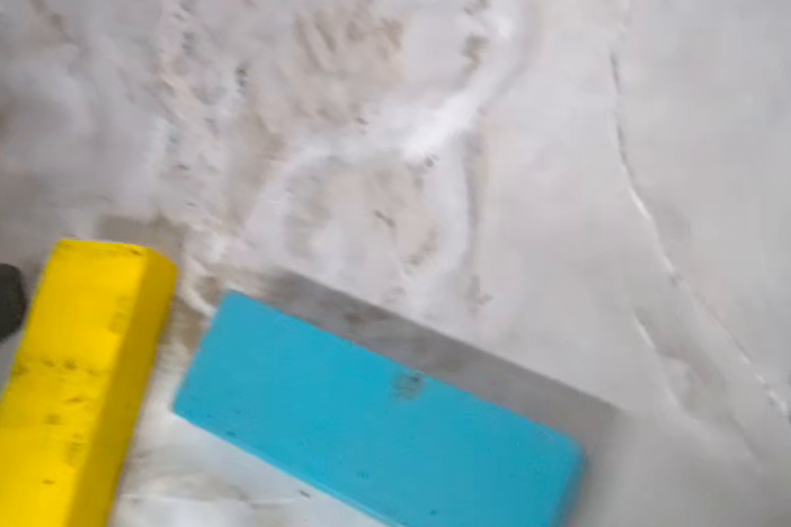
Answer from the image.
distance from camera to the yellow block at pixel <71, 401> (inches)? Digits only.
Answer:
7.0
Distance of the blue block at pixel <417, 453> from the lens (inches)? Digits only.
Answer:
6.0
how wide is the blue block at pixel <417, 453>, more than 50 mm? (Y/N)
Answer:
N
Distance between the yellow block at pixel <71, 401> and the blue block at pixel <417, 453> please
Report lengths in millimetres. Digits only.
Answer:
87
